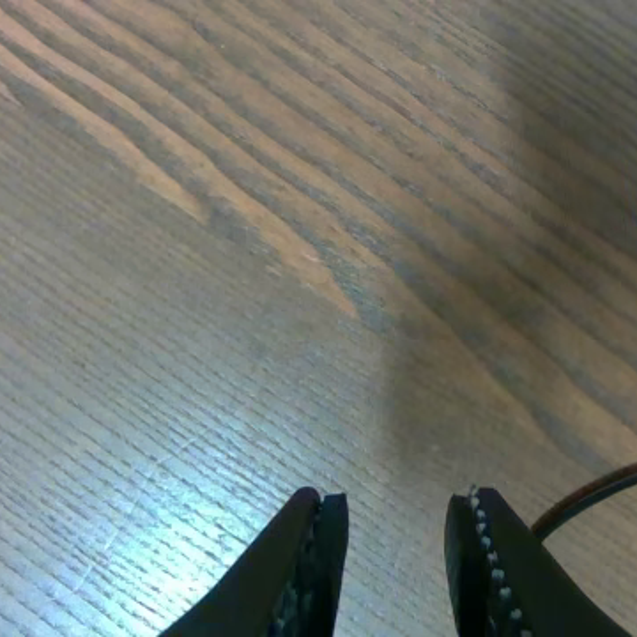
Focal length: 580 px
Expressed in the hand's own frame, the displacement to the wood grain is 0.3 centimeters to the left, 0.8 centimeters up and 11.2 centimeters forward.
